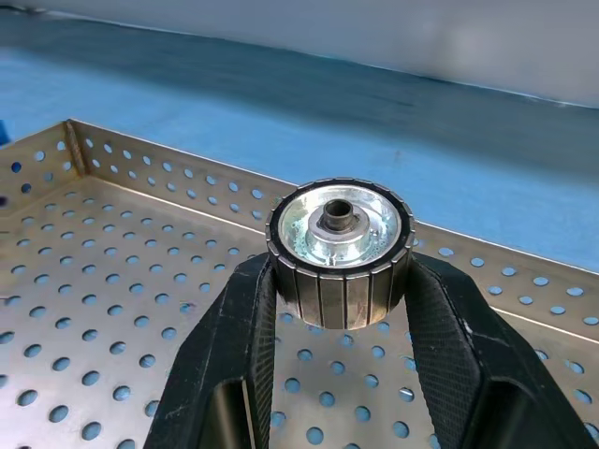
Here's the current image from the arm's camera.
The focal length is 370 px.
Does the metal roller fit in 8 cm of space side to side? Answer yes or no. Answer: Yes.
